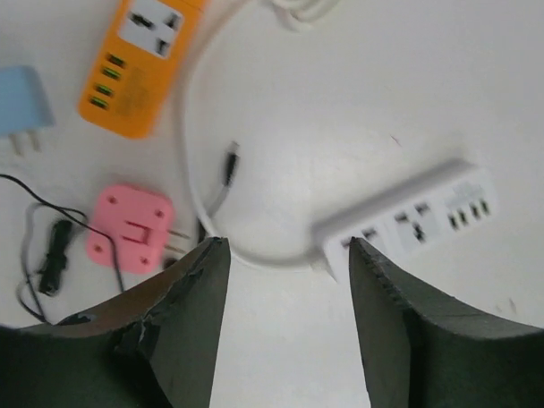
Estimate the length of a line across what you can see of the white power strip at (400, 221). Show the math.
Real span ≈ 16.7 cm
Edges: (326, 255), (491, 182)
Span in the image = √((491 − 326)² + (255 − 182)²) = 180 px
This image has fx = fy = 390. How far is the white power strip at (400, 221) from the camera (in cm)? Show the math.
Depth = focal length × real span ÷ span in the image = 390 × 16.7 ÷ 180 = 36.2 cm
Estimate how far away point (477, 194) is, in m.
0.355
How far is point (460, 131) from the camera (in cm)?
34.5
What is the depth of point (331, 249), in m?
0.342
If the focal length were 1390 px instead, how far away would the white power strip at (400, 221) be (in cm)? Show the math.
Depth = focal length × real span ÷ span in the image = 1390 × 16.7 ÷ 180 = 129.0 cm
